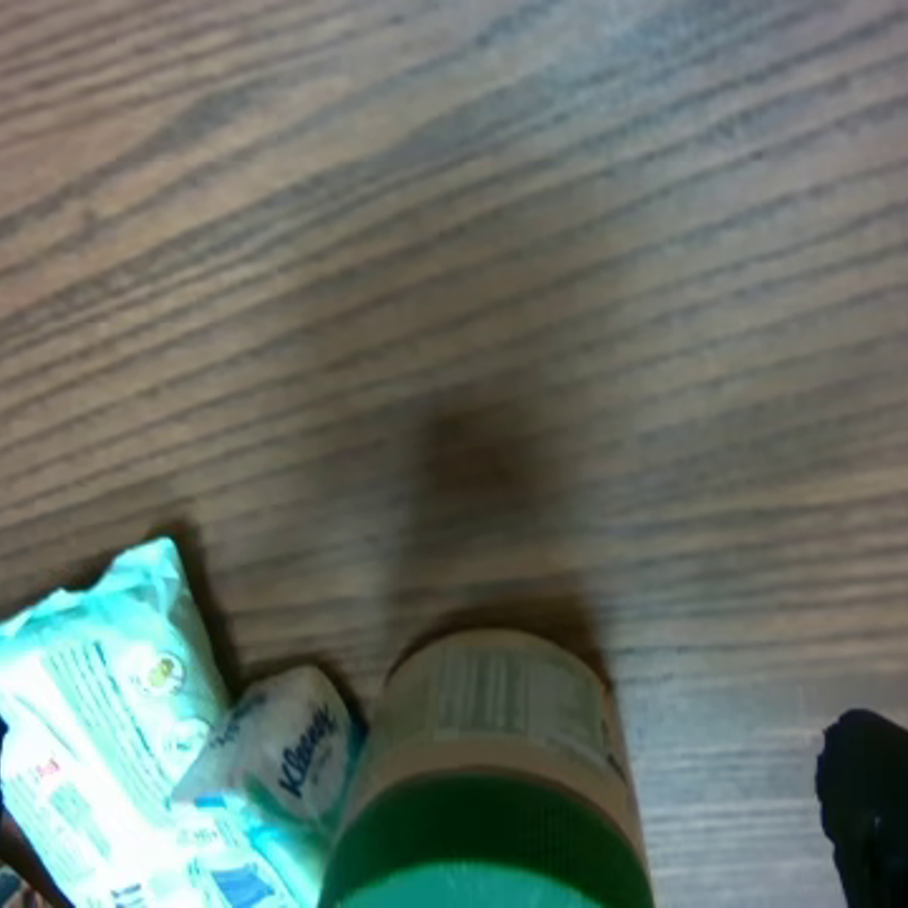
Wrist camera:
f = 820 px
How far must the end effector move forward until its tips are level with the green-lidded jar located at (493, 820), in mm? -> 33 mm
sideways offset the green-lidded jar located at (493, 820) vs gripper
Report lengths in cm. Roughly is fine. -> 1 cm to the right
